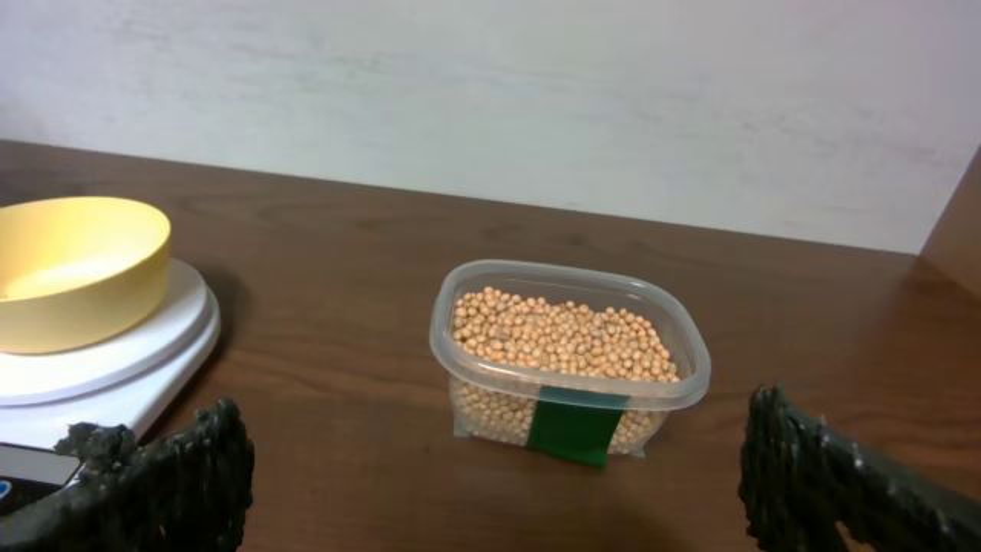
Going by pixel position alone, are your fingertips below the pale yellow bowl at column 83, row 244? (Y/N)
Y
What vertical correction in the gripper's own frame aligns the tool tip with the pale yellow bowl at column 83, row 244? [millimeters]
down: 46 millimeters
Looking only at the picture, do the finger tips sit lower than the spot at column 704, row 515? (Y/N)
N
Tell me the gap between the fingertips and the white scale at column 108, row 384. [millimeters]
269 millimeters
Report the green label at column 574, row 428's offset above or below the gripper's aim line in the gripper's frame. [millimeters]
down: 124 millimeters
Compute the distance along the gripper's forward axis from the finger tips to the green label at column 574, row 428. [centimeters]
14.6 centimeters
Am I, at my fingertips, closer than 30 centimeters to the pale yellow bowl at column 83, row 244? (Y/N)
N
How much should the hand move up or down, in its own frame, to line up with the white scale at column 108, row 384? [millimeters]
down: 94 millimeters
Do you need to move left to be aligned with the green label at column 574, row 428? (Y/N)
N
